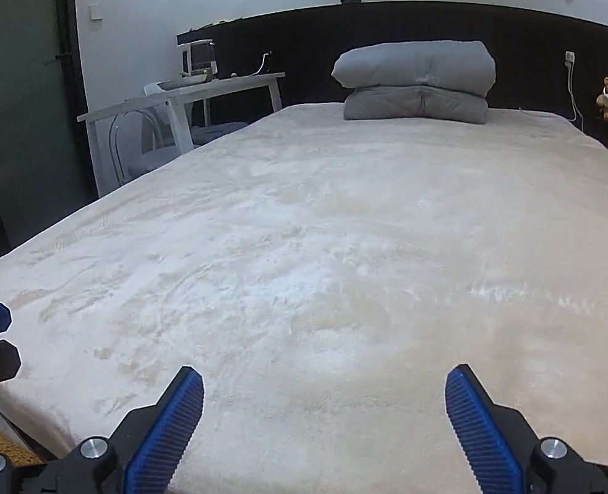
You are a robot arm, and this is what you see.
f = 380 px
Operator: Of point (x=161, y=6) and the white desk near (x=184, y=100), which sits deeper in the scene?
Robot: Point (x=161, y=6).
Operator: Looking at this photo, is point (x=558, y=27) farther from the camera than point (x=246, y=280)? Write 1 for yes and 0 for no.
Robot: 1
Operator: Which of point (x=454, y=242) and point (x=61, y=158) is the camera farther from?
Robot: Point (x=61, y=158).
